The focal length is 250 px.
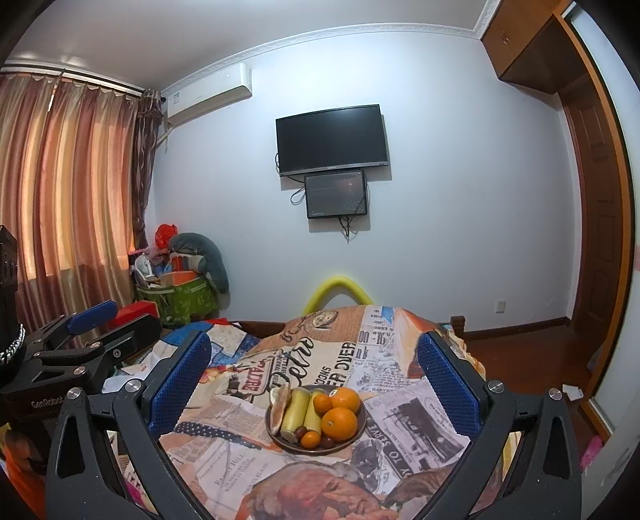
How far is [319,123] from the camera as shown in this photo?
145.9 cm

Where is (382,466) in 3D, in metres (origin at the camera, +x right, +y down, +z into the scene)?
(0.108, 0.312, 0.279)

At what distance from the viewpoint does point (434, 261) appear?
153.3 cm

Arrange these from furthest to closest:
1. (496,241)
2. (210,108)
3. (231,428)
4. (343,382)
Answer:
(210,108), (496,241), (343,382), (231,428)

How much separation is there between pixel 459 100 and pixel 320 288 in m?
1.733

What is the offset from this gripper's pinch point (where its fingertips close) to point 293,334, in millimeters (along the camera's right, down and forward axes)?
(-68, 210, 730)

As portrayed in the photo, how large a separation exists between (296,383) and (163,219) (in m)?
2.102

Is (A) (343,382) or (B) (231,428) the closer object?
(B) (231,428)

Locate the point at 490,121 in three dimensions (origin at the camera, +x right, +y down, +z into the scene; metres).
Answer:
(1.282, -1.040, 1.213)

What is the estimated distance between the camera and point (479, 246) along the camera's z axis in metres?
1.433

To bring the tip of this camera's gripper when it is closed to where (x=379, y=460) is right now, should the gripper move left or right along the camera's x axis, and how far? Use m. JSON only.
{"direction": "right", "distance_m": 0.105}

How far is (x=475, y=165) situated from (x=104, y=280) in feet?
9.216

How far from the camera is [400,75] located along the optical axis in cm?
131.1

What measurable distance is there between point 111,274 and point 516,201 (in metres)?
3.035

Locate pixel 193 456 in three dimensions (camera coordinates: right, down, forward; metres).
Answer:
(-0.207, 0.331, 0.295)

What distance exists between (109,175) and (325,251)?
1.870 metres

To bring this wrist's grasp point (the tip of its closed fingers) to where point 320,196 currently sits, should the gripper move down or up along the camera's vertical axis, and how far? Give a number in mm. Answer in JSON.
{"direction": "up", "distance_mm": 481}

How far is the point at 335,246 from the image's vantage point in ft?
5.499

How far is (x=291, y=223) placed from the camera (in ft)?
5.633

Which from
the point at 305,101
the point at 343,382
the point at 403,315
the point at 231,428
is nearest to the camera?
the point at 231,428

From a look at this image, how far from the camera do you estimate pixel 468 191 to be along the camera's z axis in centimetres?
138.1

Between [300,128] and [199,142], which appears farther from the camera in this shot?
[199,142]

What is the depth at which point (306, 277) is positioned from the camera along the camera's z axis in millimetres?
1764

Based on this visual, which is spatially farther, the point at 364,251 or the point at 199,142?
the point at 199,142

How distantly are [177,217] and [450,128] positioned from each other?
7.525 ft

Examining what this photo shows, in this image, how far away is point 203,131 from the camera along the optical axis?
1745 mm

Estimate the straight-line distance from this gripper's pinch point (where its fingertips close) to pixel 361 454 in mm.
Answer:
339
